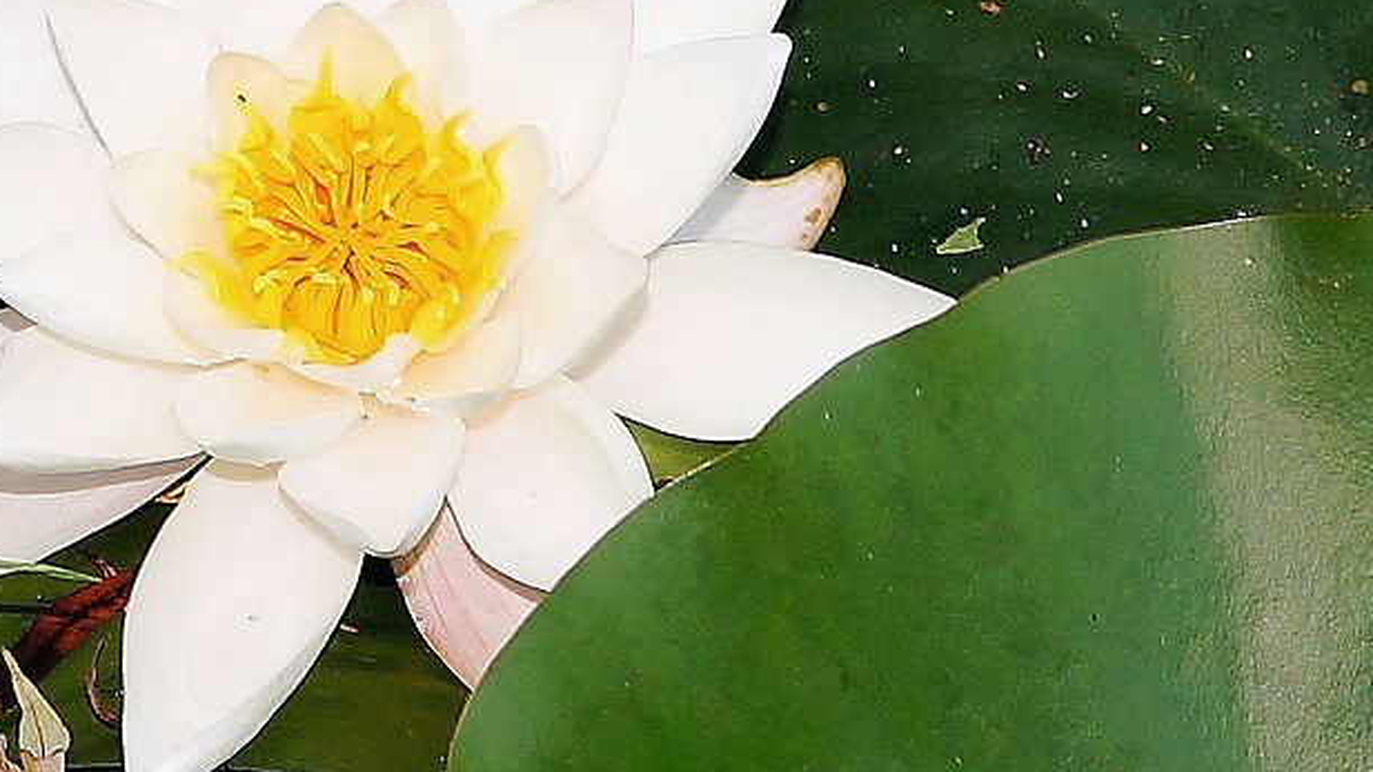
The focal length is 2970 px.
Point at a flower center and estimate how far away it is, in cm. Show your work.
Pixel: (354, 223)
Edge pixels: (221, 223), (515, 239)
Span in the image = sqrt((515 - 221)^2 + (239 - 223)^2) = 294 px
Actual span ≈ 2.7 cm
Depth = focal length * actual span / span in the image = 2970 * 2.7 / 294 = 27.3 cm
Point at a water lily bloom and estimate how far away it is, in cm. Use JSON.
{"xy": [332, 203], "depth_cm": 27.0}
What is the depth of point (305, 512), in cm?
27.0
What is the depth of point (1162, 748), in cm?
23.9
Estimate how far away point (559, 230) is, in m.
0.264
